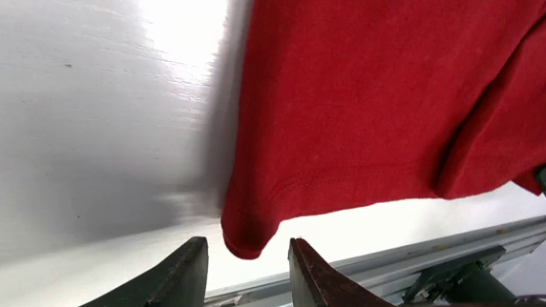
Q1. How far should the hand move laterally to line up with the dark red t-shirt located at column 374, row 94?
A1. 2.1 in to the right

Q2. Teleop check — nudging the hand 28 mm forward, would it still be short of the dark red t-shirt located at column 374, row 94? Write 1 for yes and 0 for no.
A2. 1

